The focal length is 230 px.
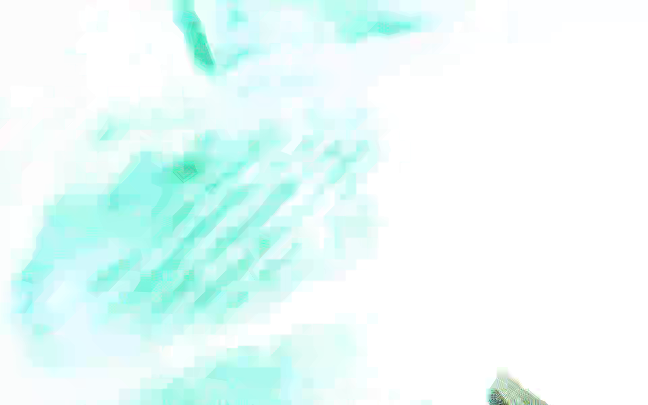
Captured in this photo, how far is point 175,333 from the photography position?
0.075 metres

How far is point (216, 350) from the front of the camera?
7.6 centimetres

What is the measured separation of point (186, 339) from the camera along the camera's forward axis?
75 millimetres

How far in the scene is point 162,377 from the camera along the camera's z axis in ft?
0.218

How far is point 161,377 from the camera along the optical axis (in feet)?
0.218

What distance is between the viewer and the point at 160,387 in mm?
64

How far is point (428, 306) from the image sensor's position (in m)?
0.089

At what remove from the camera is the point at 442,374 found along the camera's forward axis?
0.244 ft

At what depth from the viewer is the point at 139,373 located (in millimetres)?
72
